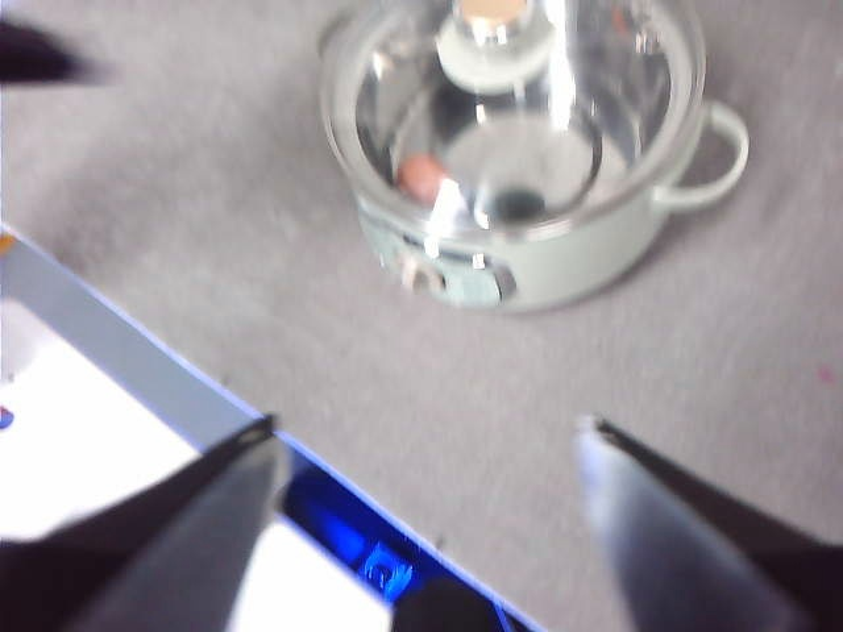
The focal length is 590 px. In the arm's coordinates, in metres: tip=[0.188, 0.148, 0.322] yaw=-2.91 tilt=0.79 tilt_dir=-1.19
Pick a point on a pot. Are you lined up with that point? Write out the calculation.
Pot: at (553, 270)
Spot straight below the gripper: (492, 527)
Offset right in the image ≈ 0.048 m
Offset up in the image ≈ 0.148 m
Image right, in the arm's axes = (cos(yaw), sin(yaw)) = (cos(-2.91), sin(-2.91)) = (-0.973, -0.230)
Image up, in the arm's axes = (-sin(yaw), cos(yaw)) = (0.230, -0.973)
Move = offset right × image right + offset up × image up = 0.048 × (-0.973, -0.230) + 0.148 × (0.230, -0.973) = (-0.013, -0.155) m
Goal = tip + move = (0.188, 0.148) + (-0.013, -0.155) = (0.175, -0.007) m
Length of the move = √((-0.013)² + (-0.155)²) = 0.156 m
Lined up (within 0.02 m)? 0.156 ≥ 0.02, so no
